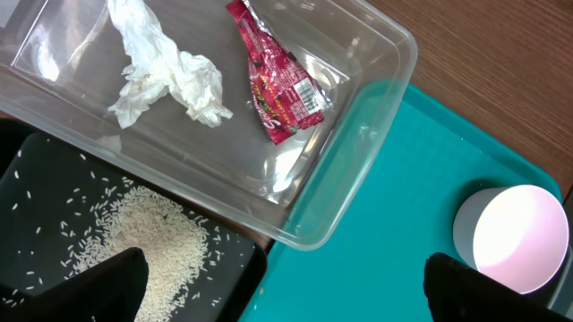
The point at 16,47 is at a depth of 268 millimeters.
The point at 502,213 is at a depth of 347 millimeters.
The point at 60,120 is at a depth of 235 millimeters.
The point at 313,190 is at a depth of 309 millimeters.
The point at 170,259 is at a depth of 302 millimeters.
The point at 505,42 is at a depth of 352 millimeters.
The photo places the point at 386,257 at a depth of 341 millimeters.
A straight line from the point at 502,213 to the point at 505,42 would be 208 millimeters long.
